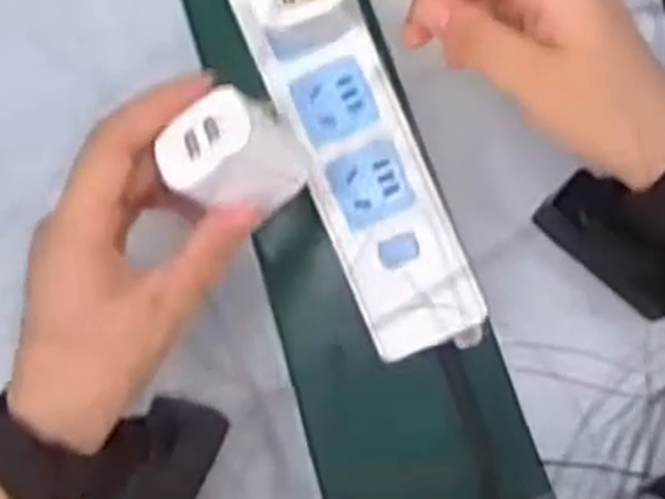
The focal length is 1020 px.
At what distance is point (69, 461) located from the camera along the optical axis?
1.335 ft

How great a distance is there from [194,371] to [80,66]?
0.16 metres

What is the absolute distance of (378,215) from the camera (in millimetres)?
462

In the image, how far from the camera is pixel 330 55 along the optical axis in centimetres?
46.5

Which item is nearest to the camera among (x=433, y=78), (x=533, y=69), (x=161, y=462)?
(x=533, y=69)

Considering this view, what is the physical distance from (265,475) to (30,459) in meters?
0.13

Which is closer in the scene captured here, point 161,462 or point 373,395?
point 161,462

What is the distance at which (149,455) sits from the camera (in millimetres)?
424

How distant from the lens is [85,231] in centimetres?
38.8

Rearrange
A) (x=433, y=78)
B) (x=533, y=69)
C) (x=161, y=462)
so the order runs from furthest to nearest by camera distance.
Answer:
(x=433, y=78) > (x=161, y=462) > (x=533, y=69)

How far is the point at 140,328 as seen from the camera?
0.40 metres

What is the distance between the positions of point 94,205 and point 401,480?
0.20 m

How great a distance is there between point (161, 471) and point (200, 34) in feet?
0.67

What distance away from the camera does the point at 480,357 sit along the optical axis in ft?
1.57

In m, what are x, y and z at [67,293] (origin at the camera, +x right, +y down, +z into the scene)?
(-0.097, 0.016, 0.392)

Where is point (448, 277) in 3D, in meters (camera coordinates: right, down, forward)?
(0.053, 0.013, 0.460)

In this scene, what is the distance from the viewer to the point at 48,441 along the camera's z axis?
40.3 centimetres

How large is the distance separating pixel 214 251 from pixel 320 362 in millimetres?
117

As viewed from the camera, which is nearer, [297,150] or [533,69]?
[533,69]

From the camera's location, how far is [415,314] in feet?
1.51

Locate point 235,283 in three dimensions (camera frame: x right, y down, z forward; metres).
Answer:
(-0.045, 0.015, 0.493)
